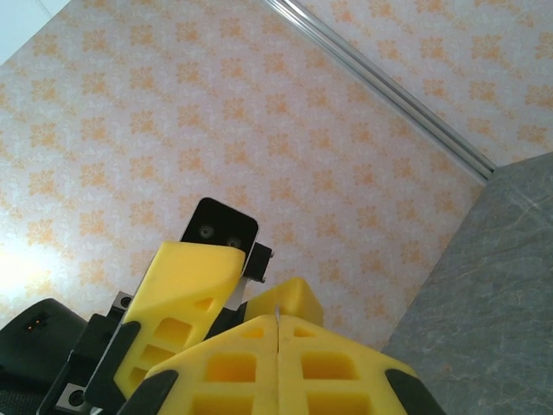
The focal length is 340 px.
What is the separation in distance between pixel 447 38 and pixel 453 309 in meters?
0.465

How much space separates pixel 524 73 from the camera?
0.546m

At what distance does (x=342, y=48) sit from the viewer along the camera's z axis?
0.754 meters

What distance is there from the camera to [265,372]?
0.064m

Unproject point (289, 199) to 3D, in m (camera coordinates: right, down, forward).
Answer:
(0.021, -0.011, 0.715)

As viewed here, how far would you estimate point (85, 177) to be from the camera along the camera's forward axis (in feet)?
2.158

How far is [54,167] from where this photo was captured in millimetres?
651

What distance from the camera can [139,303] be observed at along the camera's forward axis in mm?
104

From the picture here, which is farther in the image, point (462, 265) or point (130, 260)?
point (130, 260)

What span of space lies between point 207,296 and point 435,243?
0.745m

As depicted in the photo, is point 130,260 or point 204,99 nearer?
point 130,260

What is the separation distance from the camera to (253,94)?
733 millimetres

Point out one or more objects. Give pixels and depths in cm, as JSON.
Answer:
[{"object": "key", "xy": [277, 316], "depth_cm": 8.7}]

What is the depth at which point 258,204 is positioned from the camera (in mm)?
704

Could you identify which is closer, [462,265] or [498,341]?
[498,341]

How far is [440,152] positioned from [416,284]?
30.8 cm

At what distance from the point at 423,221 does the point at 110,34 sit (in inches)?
30.91

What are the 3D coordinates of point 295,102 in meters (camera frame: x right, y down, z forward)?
(0.035, -0.225, 0.745)
